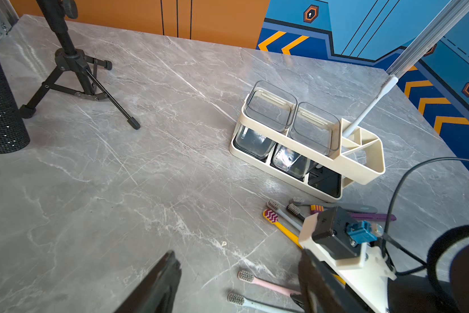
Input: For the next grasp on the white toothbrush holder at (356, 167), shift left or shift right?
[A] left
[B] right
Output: [B]
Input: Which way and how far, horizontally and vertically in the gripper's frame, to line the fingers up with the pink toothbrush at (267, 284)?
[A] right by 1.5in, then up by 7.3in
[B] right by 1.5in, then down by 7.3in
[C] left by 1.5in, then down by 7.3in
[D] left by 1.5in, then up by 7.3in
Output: [B]
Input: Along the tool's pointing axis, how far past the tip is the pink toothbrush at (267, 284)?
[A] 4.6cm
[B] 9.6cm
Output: [B]
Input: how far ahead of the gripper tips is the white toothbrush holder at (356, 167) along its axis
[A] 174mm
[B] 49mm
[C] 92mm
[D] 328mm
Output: [A]
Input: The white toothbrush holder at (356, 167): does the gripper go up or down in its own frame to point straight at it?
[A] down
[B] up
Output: [A]
